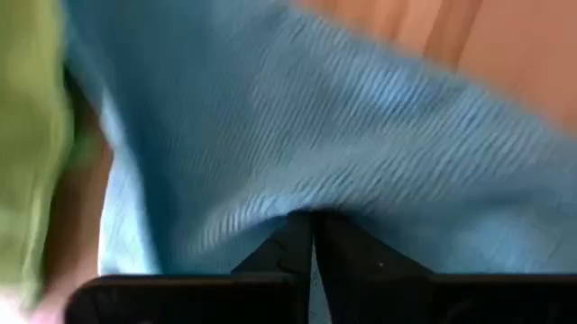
**Question:** distance camera the spot at pixel column 77, row 82
No need to be exact. Reply in plain English.
**Answer:** The camera is 4 inches from the spot at pixel column 77, row 82.

**Question:** What is the distance between the camera and the spot at pixel column 343, row 282? No need to be exact. Reply in plain English.
**Answer:** Somewhere near 3 inches.

**Question:** what's the real distance the spot at pixel column 77, row 82 to the spot at pixel column 508, row 31
No need to be exact. Reply in plain English.
**Answer:** 6 inches

**Question:** Estimate how far the spot at pixel column 562, row 155 lies from the spot at pixel column 353, row 114 in the physical scene. No need to be exact. Reply in plain English.
**Answer:** Roughly 2 inches in a straight line.

**Question:** How far off is the spot at pixel column 353, row 114 from whoever took this picture? No need to be exact. Reply in plain English.
**Answer:** Depth: 3 inches.

